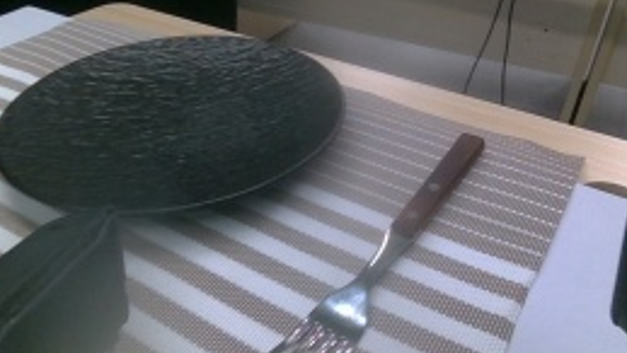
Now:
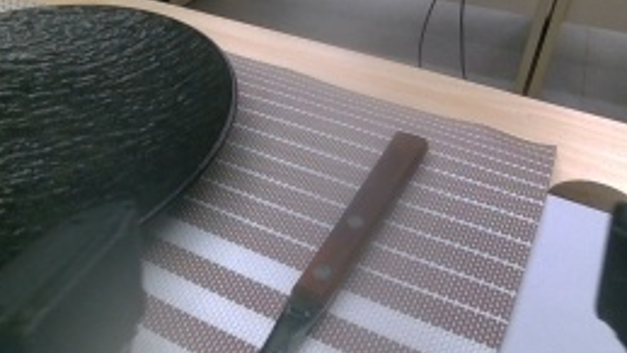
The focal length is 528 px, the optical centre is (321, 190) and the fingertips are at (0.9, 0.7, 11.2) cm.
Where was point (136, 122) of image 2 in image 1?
[267, 117]
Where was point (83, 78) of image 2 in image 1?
[223, 87]
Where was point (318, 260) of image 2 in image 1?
[408, 208]
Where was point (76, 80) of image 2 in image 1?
[217, 88]
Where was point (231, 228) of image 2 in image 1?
[342, 190]
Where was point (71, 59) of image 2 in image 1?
[212, 73]
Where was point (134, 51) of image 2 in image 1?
[260, 70]
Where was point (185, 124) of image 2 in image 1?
[305, 119]
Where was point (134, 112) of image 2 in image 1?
[265, 111]
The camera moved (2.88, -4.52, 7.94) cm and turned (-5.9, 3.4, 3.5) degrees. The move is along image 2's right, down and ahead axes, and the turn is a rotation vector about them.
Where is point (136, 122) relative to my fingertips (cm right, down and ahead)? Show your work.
Same point in image 1: (267, 117)
Lens distortion: small
Corrected for the turn = (267, 117) rotated by (5.9, -3.4, -3.5) degrees = (228, 64)
Shift in x = 228 - 136 = 92 px
Pixels from centre = 228 - 321 = -93 px
Depth = (focal length * move right - pixels from centre * move ahead) / shift = (528 * 2.88 - (-93) * 7.94) / 92 = (1520.64 - (-738.42)) / 92 = 2259.06 / 92 = 24.6 cm
Right of the camera = (x - centre x) * depth / focal length = (136 - 321) * 24.6 / 528 = -8.6 cm
Down from the camera = (y - centre y) * depth / focal length = (122 - 190) * 24.6 / 528 = -3.2 cm
Offset = (right, down, depth) - fingertips = (-8.6, -3.2, 24.6) - (0.9, 0.7, 11.2) = (-9.5, -3.9, 13.4) cm
Would the fingertips close on that exact spot? no
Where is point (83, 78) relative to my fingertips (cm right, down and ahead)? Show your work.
Same point in image 1: (223, 87)
Lens distortion: small
Corrected for the turn = (223, 87) rotated by (5.9, -3.4, -3.5) degrees = (179, 35)
Shift in x = 179 - 83 = 96 px
Pixels from centre = 179 - 321 = -142 px
Depth = (focal length * move right - pixels from centre * move ahead) / shift = (528 * 2.88 - (-142) * 7.94) / 96 = (1520.64 - (-1127.48)) / 96 = 2648.12 / 96 = 27.6 cm
Right of the camera = (x - centre x) * depth / focal length = (83 - 321) * 27.6 / 528 = -12.4 cm
Down from the camera = (y - centre y) * depth / focal length = (78 - 190) * 27.6 / 528 = -5.9 cm
Offset = (right, down, depth) - fingertips = (-12.4, -5.9, 27.6) - (0.9, 0.7, 11.2) = (-13.3, -6.6, 16.4) cm
Would the fingertips close on that exact spot? no
